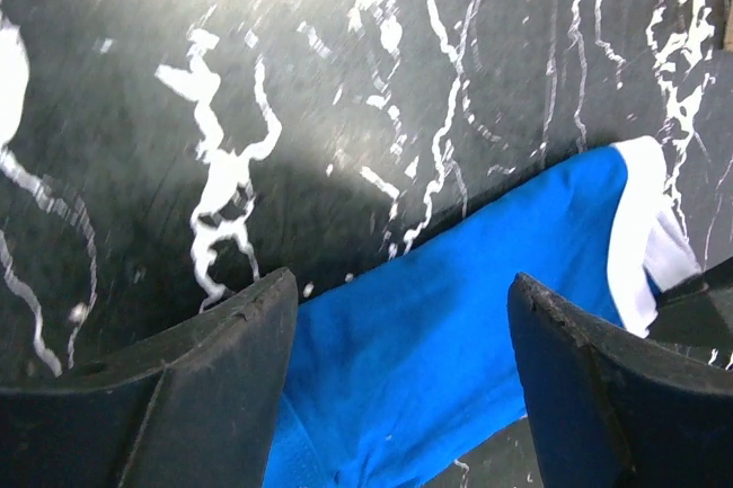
The straight-line distance between the gripper tips and the fabric at [400, 392] is 4.8 cm.
